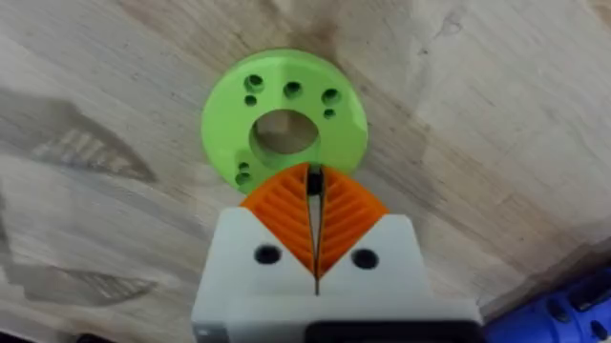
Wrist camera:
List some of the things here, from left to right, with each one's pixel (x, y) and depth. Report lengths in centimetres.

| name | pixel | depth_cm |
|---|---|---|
| green round disc | [307, 84] | 15.0 |
| blue plastic part | [586, 301] | 26.1 |

